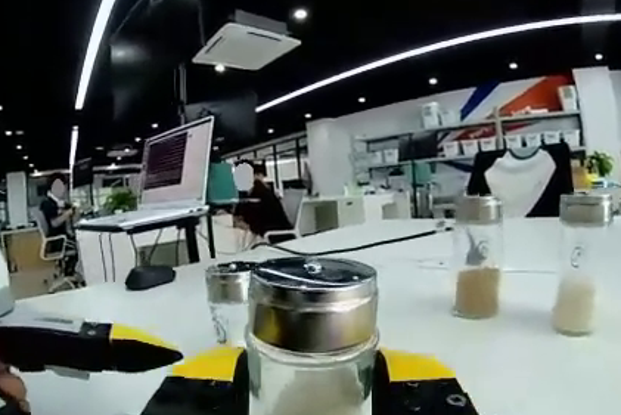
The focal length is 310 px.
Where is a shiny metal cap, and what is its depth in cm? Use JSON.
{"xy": [314, 303], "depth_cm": 8.7}
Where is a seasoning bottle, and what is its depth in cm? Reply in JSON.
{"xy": [311, 367], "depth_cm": 8.6}
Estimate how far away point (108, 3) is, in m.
1.649
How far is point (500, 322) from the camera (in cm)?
24.9
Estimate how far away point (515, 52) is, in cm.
365.7
